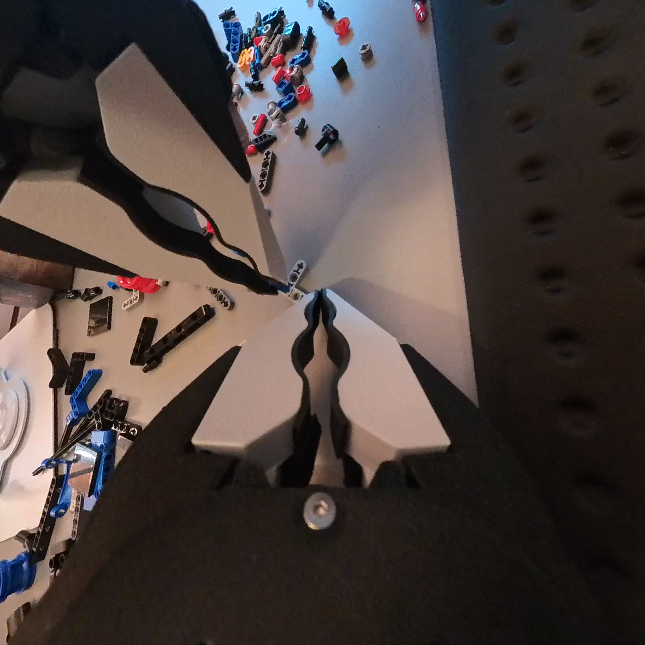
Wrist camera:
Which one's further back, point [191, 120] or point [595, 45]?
point [595, 45]

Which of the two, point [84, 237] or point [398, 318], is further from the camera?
point [398, 318]

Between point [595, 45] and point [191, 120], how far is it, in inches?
5.7

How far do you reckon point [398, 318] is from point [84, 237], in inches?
5.0

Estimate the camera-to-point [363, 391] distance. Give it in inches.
3.1

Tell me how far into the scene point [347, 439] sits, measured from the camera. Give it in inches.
2.8

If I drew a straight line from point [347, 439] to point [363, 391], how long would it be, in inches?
0.5

